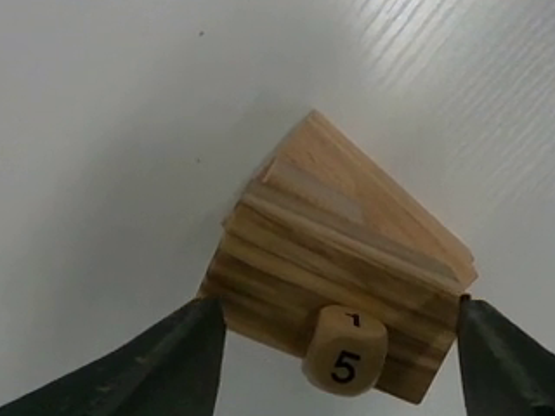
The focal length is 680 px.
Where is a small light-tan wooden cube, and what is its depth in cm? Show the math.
Pixel: (347, 352)
Edge pixels: (334, 391), (360, 313)
Apparent size = sqrt((360 - 334)^2 + (391 - 313)^2) = 82 px
Actual size: about 1.8 cm
Distance from the camera = focal length * actual size / apparent size = 680 * 1.8 / 82 = 14.9 cm
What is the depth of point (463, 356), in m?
0.14
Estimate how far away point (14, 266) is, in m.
0.24
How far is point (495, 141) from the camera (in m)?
0.24
